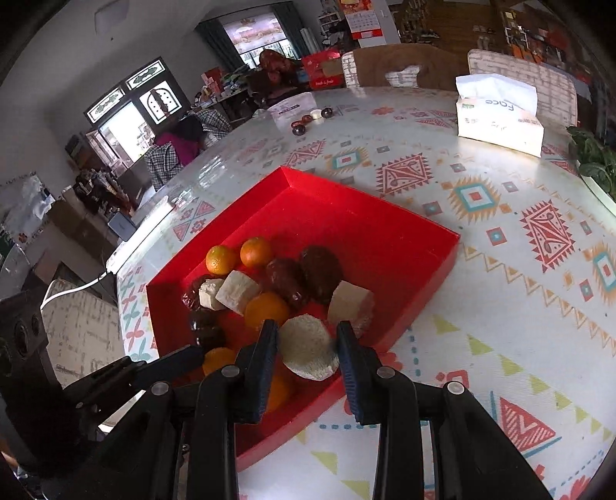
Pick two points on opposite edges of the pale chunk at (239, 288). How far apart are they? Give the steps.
Real span ≈ 3.1 cm
Edges: (227, 307), (248, 276)
Apparent span = √((248 − 227)² + (307 − 276)²) = 37 px
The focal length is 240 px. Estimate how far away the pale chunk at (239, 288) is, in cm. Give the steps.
Depth = focal length × real span ÷ apparent span = 240 × 3.1 ÷ 37 = 20.1 cm
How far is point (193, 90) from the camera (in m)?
3.564
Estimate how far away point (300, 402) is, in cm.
14.1
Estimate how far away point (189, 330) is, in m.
0.217
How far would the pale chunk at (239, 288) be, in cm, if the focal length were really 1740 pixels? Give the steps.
Depth = focal length × real span ÷ apparent span = 1740 × 3.1 ÷ 37 = 145.8 cm
